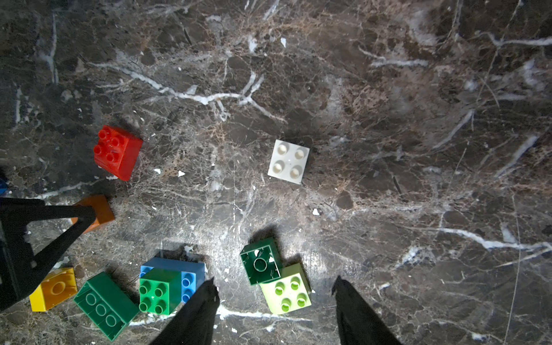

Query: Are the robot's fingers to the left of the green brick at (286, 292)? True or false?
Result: True
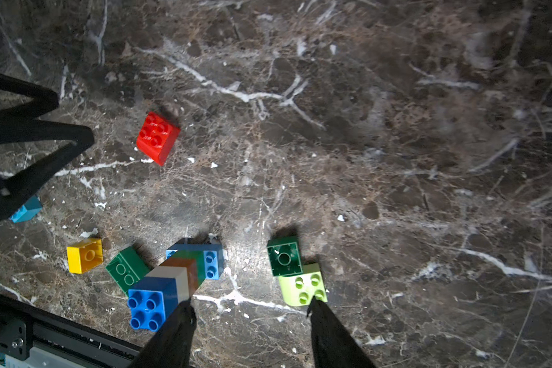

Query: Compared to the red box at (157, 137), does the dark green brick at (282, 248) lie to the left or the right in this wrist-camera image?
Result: Right
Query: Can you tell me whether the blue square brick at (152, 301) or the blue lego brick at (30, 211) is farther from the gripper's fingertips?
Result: The blue lego brick
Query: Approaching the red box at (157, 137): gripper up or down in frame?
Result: Up
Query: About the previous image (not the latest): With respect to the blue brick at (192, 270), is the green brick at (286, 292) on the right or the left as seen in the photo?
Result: Right
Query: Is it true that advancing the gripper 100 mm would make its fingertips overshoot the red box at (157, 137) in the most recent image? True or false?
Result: False
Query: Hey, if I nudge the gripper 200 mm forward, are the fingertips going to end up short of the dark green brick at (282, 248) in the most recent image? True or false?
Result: False
